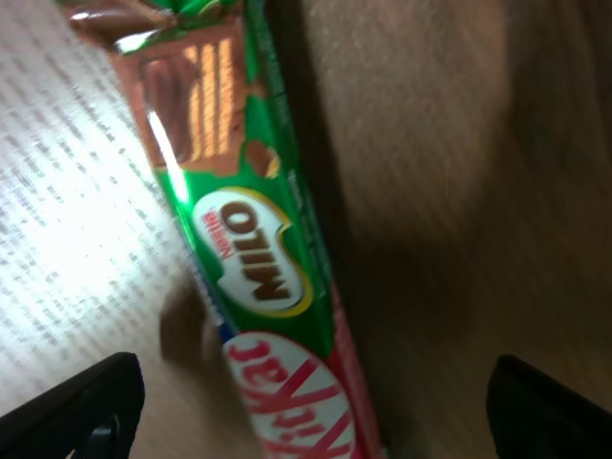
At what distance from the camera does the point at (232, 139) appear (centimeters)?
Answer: 6.9 cm.
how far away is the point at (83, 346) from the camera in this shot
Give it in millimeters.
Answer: Looks like 107 mm.
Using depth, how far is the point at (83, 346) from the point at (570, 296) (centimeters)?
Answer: That's roughly 12.5 cm.
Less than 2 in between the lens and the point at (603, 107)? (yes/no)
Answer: no
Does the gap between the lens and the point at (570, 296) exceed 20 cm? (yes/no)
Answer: no
